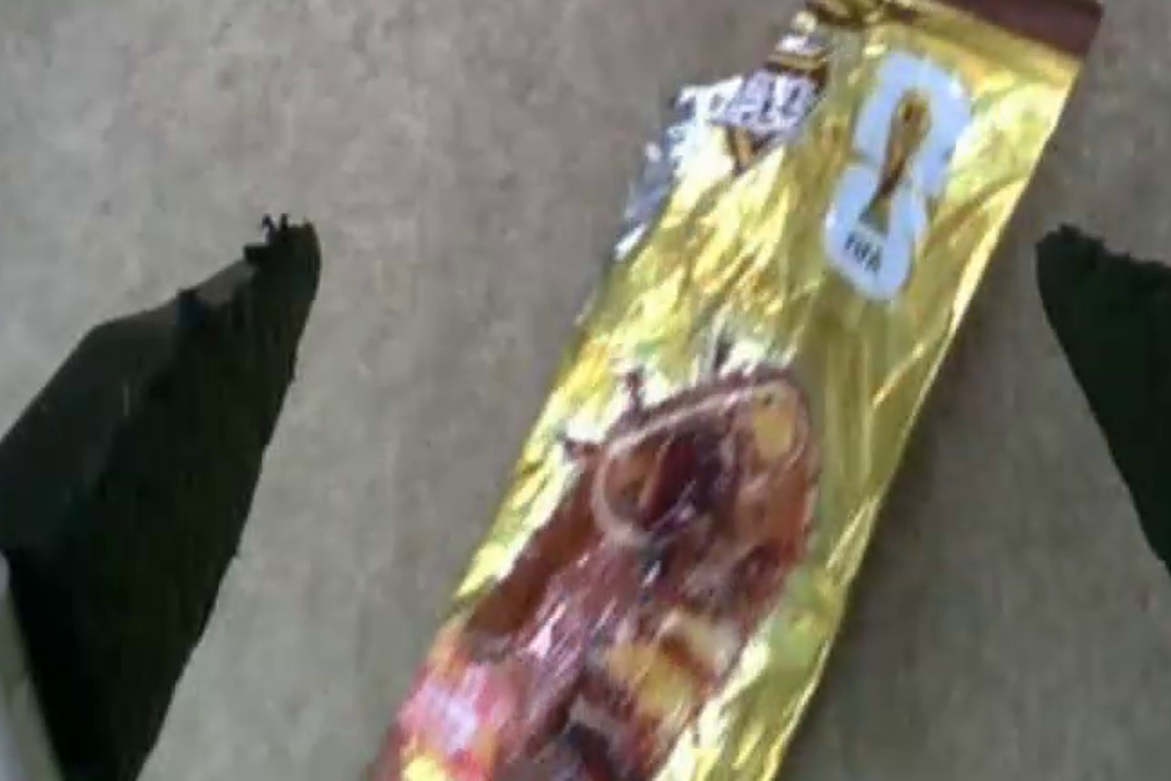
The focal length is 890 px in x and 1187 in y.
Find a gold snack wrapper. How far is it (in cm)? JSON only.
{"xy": [629, 651], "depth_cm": 17.4}
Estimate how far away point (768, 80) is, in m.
0.181
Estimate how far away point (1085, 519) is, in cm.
15.9
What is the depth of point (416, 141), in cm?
22.5
